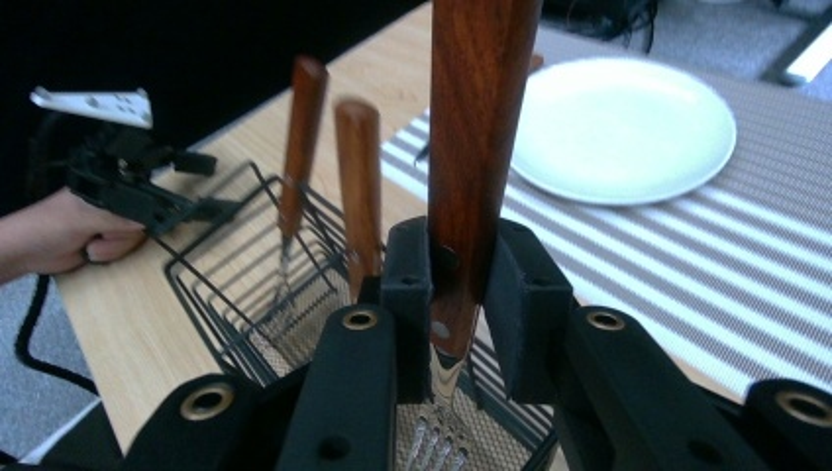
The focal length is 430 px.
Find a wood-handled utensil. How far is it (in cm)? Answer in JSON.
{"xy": [356, 112], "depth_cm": 13.4}
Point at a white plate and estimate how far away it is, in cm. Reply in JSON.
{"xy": [624, 140], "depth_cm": 38.8}
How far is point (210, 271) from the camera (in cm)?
38.1
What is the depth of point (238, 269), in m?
0.382
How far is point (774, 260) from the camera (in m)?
0.298
